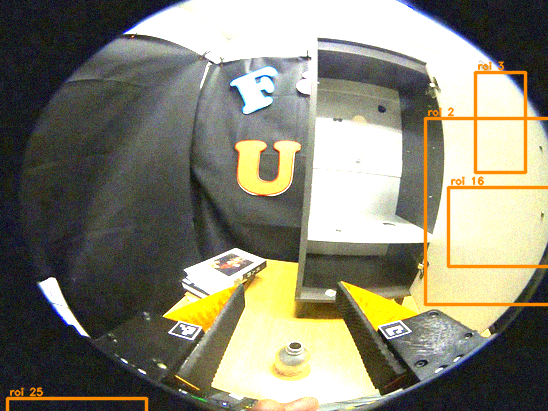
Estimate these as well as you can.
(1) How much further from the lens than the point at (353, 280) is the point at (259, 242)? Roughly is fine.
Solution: ~0.40 m
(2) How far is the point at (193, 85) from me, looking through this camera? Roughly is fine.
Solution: ~0.69 m
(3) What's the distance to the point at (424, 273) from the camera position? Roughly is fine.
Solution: ~0.31 m
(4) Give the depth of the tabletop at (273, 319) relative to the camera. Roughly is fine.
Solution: ~0.44 m
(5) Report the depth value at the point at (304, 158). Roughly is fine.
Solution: ~0.78 m
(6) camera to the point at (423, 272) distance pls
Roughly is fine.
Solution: ~0.32 m
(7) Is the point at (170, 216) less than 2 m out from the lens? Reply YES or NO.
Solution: YES
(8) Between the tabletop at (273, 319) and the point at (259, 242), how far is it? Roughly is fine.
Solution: ~0.46 m
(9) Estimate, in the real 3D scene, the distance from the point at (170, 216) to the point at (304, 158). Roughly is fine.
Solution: ~0.70 m
